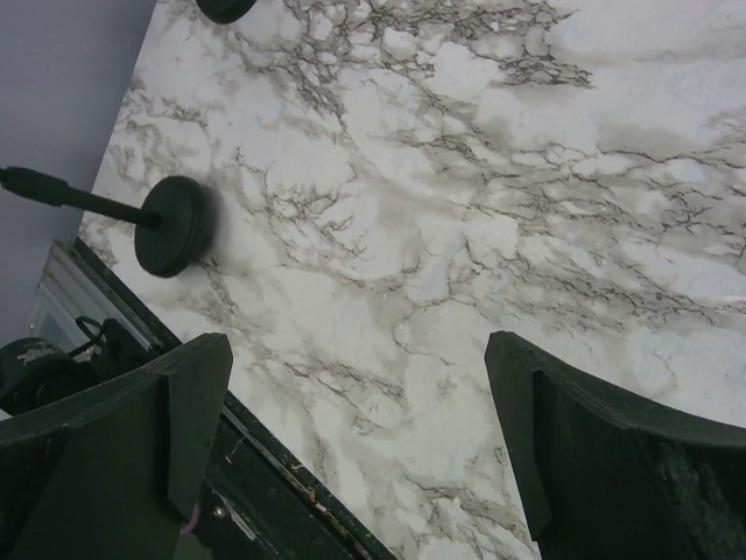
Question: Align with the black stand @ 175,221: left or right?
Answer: Left.

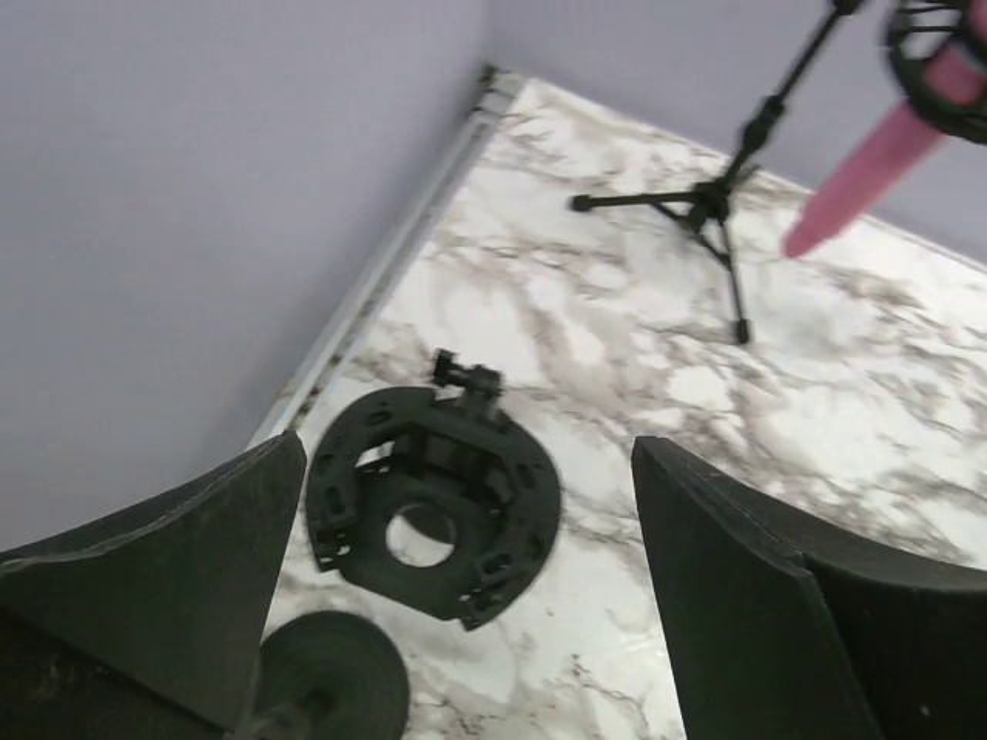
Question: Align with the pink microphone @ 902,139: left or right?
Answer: Right.

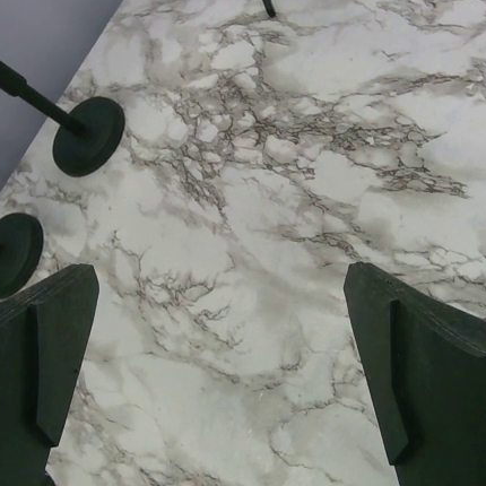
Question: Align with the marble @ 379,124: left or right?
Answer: Right.

